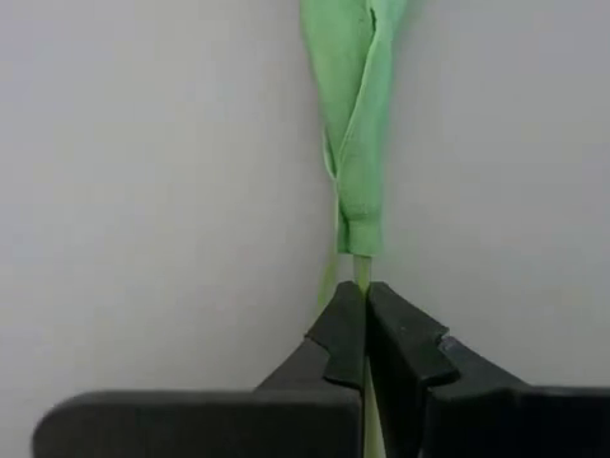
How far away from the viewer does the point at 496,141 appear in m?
0.147

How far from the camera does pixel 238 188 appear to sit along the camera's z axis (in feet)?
0.480

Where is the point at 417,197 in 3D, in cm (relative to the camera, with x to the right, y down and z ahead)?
(4.0, -1.1, 14.6)

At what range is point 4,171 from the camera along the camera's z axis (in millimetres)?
147

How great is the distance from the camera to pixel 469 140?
14.7cm

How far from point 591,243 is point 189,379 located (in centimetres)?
15.1

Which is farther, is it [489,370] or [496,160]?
[496,160]

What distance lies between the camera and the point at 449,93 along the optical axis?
0.148 meters

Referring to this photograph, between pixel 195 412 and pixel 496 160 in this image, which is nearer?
pixel 195 412

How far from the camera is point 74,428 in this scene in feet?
0.116

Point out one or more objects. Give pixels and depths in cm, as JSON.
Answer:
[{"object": "bare stem", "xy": [362, 270], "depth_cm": 13.7}]

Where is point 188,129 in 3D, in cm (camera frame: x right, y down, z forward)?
(-4.1, -3.5, 14.8)

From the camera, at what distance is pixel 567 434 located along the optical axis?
0.034m

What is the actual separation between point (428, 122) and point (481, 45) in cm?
3.6

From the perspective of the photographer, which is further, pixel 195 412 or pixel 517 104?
pixel 517 104

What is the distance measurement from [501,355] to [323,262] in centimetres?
7.1

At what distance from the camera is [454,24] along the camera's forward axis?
5.88 inches
